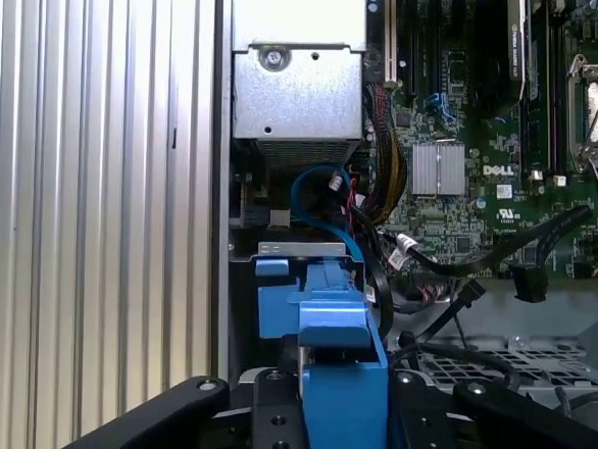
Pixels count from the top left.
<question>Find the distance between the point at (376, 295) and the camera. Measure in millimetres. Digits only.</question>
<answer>242</answer>
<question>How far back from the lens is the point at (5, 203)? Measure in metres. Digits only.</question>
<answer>0.352</answer>
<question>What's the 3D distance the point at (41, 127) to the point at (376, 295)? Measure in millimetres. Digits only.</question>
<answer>324</answer>
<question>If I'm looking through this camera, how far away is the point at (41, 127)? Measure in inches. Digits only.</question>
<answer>13.9</answer>
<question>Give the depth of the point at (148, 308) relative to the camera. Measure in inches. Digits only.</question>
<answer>13.8</answer>
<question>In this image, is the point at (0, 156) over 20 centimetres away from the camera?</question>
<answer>Yes</answer>
